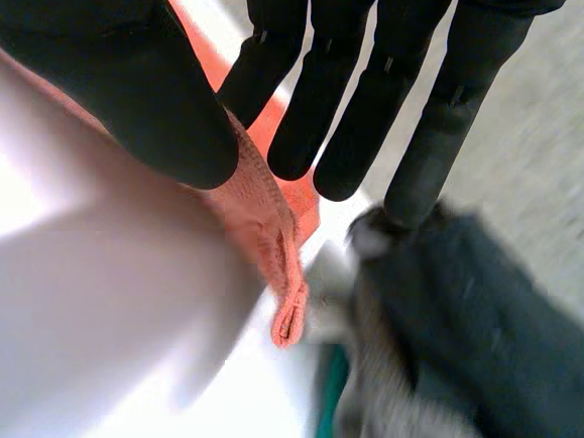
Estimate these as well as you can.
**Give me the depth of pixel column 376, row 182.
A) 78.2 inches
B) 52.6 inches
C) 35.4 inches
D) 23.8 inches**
D

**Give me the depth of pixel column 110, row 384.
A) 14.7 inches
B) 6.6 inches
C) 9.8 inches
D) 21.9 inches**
B

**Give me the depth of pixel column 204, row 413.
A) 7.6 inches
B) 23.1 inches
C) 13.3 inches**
A

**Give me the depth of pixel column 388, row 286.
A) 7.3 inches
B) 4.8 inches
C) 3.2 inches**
A

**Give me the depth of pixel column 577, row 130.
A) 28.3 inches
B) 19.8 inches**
B

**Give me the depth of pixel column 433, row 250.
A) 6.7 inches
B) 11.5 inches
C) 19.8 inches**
A

